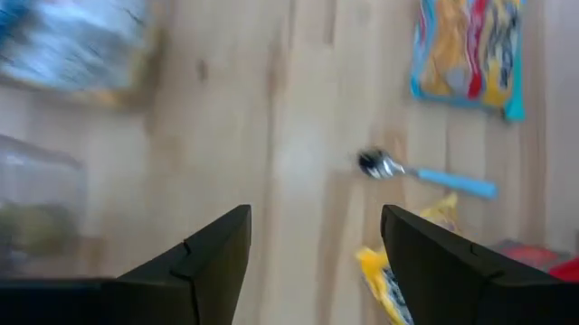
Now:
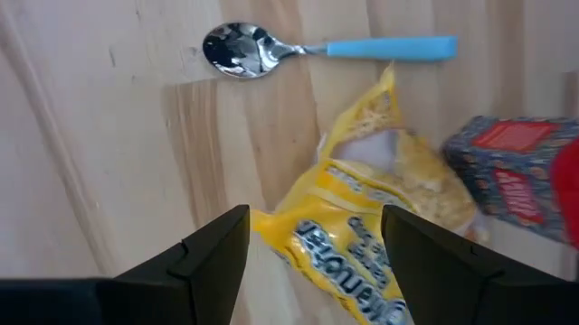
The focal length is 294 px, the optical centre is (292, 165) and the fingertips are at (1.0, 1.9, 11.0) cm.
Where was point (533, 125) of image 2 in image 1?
[542, 251]
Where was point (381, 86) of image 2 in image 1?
[447, 202]
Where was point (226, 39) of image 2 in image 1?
[369, 154]
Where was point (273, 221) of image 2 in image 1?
[375, 259]
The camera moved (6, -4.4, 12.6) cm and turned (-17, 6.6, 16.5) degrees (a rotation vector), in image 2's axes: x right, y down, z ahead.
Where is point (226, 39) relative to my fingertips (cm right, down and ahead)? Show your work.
Match in image 1: (369, 154)
Lens distortion: small
Corrected for the turn = (369, 154) rotated by (17, -6.6, -16.5) degrees = (318, 47)
Parallax in x = 318 - 226 = 92 px
Pixels from centre = 318 - 292 = 26 px
Depth = (focal length * move right - pixels from centre * move ahead) / parallax = (294 * 6 - 26 * 12.6) / 92 = (1764 - 327.6) / 92 = 1436.4 / 92 = 15.6 cm
Right of the camera = (x - centre x) * depth / focal length = (226 - 292) * 15.6 / 294 = -3.5 cm
Down from the camera = (y - centre y) * depth / focal length = (39 - 165) * 15.6 / 294 = -6.7 cm
Offset = (right, down, depth) - fingertips = (-3.5, -6.7, 15.6) - (1.0, 1.9, 11.0) = (-4.5, -8.6, 4.6) cm
Would the fingertips close on that exact spot? no
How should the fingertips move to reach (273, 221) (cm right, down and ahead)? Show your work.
Match in image 1: (375, 259)
Lens distortion: small
Corrected for the turn = (375, 259) rotated by (17, -6.6, -16.5) degrees = (347, 148)
Parallax in x = 347 - 273 = 74 px
Pixels from centre = 347 - 292 = 55 px
Depth = (focal length * move right - pixels from centre * move ahead) / parallax = (294 * 6 - 55 * 12.6) / 74 = (1764 - 693) / 74 = 1071 / 74 = 14.5 cm
Right of the camera = (x - centre x) * depth / focal length = (273 - 292) * 14.5 / 294 = -0.9 cm
Down from the camera = (y - centre y) * depth / focal length = (221 - 165) * 14.5 / 294 = 2.8 cm
Offset = (right, down, depth) - fingertips = (-0.9, 2.8, 14.5) - (1.0, 1.9, 11.0) = (-1.9, 0.9, 3.5) cm
Would the fingertips close on that exact spot? no
